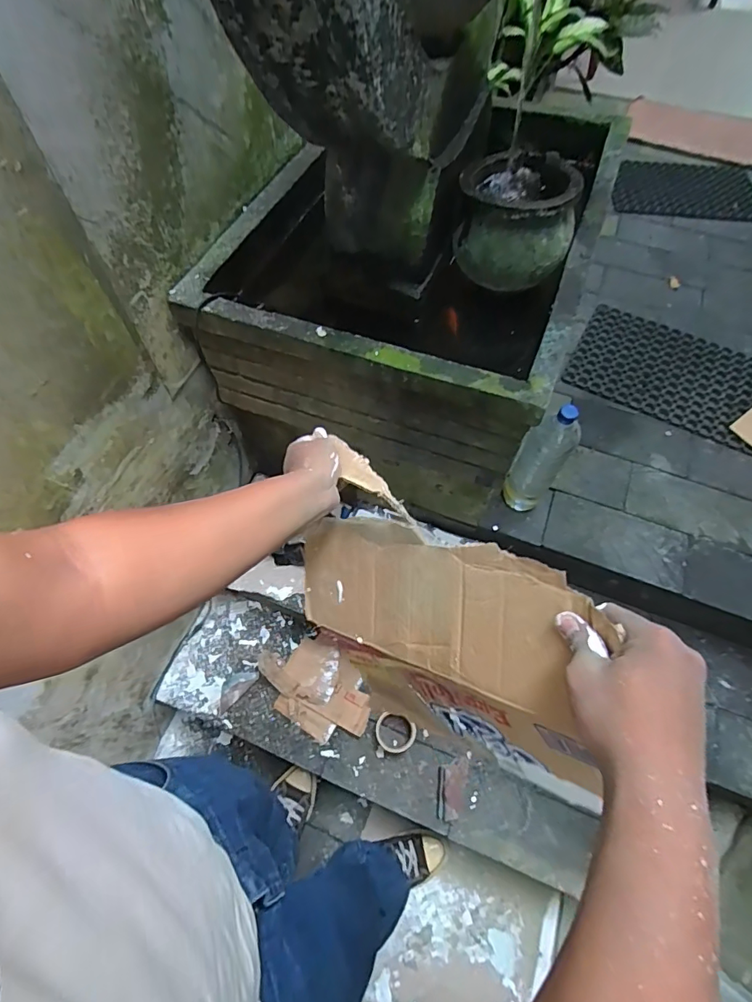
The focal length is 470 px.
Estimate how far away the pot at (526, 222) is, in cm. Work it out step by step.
Opposite edges: (519, 150), (518, 292)
Real span ≈ 24.6 cm
Apparent span = √((519 − 518)² + (292 − 150)²) = 142 px
Depth = focal length × real span ÷ apparent span = 470 × 24.6 ÷ 142 = 81.4 cm
